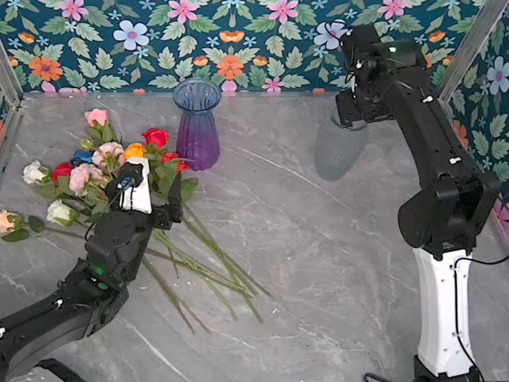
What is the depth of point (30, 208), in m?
1.006
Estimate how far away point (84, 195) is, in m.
0.986
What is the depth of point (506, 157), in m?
1.022
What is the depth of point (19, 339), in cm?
49.1
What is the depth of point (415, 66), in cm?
66.4
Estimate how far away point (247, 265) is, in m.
0.920
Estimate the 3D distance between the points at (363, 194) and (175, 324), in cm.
51.6
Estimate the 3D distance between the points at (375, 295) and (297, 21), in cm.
63.8
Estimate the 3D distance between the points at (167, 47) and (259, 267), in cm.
58.5
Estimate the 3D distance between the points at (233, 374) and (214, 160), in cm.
45.4
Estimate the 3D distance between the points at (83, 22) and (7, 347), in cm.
79.3
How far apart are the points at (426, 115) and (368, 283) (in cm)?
42.3
